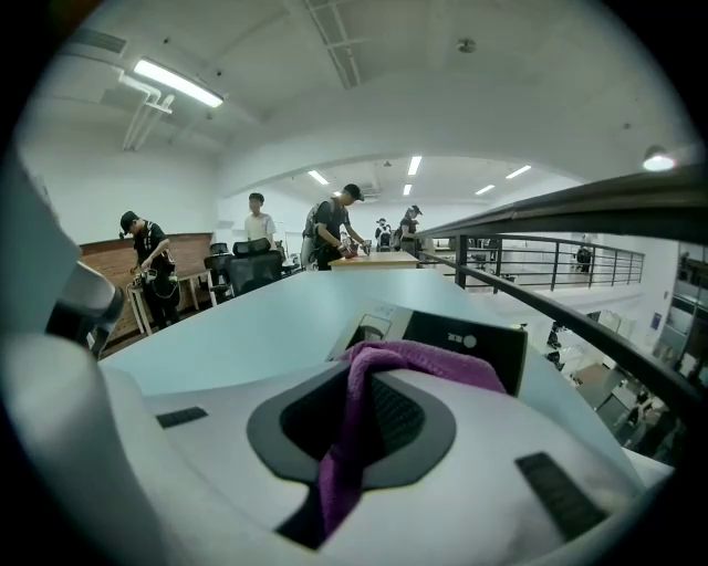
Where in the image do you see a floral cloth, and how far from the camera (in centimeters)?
Floral cloth not found.

